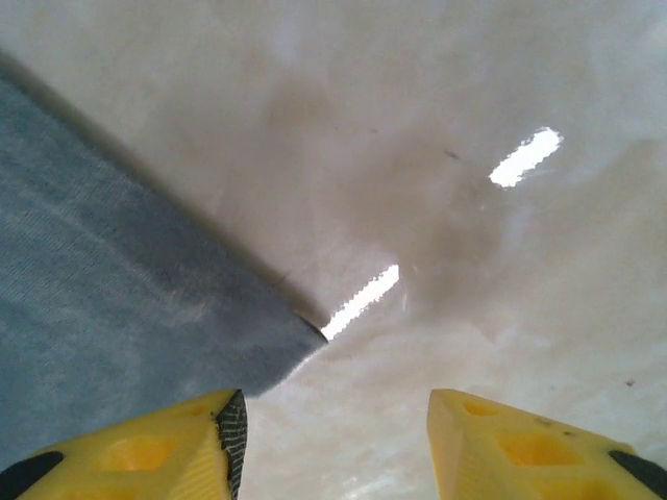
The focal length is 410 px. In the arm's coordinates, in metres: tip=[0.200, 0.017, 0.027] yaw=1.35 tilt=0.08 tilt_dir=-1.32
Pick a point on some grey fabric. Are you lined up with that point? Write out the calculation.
Grey fabric: pixel (130, 315)
Spot straight below the gripper: (341, 346)
Error right in the image ≈ -0.056 m
Error up in the image ≈ 0.009 m
Image right, in the arm's axes = (cos(yaw), sin(yaw)) = (cos(1.35), sin(1.35)) = (0.219, 0.976)
Image up, in the arm's axes = (-sin(yaw), cos(yaw)) = (-0.976, 0.219)
Move = error right × image right + error up × image up = -0.056 × (0.219, 0.976) + 0.009 × (-0.976, 0.219) = (-0.021, -0.053) m
New position = tip + move = (0.200, 0.017) + (-0.021, -0.053) = (0.179, -0.036) m
Length of the move = √((-0.021)² + (-0.053)²) = 0.057 m
Lined up (within 0.02 m)? 0.057 ≥ 0.02, so no
